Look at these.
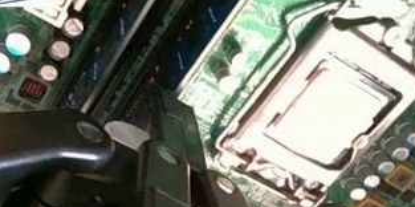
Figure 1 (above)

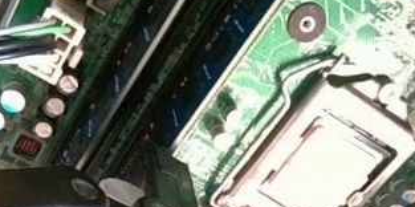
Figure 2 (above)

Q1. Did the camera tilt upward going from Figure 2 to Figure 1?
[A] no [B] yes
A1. A

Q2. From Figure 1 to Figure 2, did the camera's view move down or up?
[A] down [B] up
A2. B

